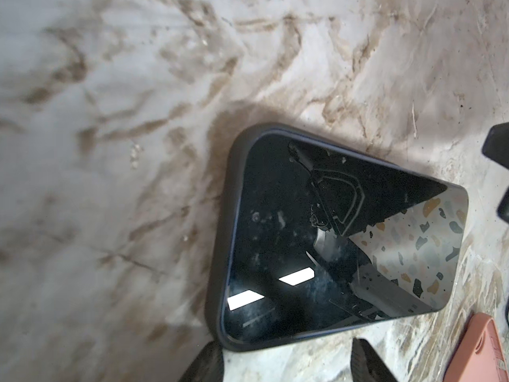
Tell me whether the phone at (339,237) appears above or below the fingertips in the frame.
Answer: The phone at (339,237) appears above the fingertips in the frame.
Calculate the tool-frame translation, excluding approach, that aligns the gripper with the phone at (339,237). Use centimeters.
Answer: The gripper should go 2.2 centimeters right and 2.7 centimeters up.
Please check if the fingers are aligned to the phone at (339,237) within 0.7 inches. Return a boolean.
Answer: false
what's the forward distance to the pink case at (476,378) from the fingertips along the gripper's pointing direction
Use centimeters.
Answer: Around 8.7 centimeters to go.
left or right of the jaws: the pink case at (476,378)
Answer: Pretty sure it's right.
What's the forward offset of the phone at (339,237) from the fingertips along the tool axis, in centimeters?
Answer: I'd say 3.2 centimeters.
